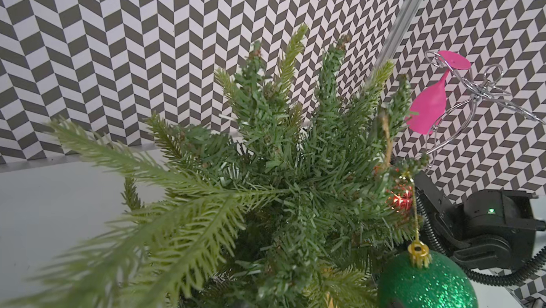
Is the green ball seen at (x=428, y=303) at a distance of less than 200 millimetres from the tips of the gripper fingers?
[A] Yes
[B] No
A
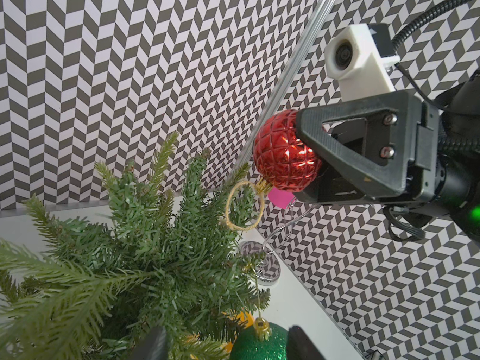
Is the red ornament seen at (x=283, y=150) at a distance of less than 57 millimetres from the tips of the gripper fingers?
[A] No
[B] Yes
A
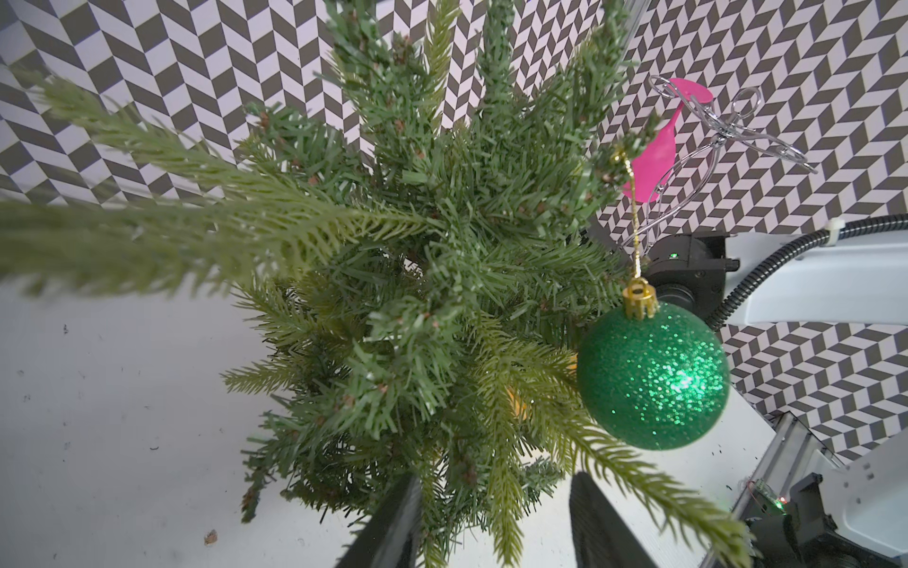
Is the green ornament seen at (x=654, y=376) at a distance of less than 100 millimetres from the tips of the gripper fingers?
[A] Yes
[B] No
A
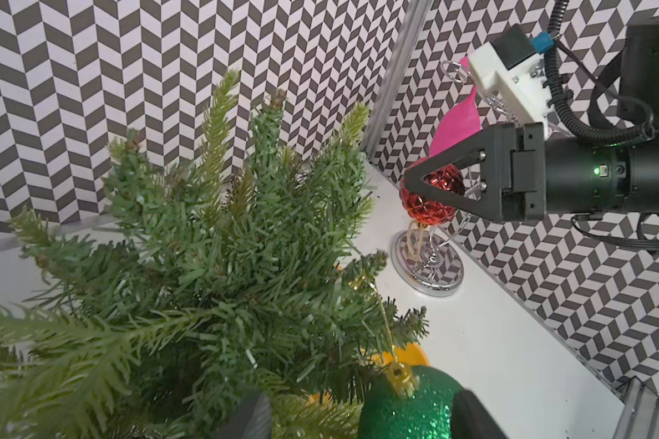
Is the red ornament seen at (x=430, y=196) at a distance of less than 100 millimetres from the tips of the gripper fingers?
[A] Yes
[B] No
B
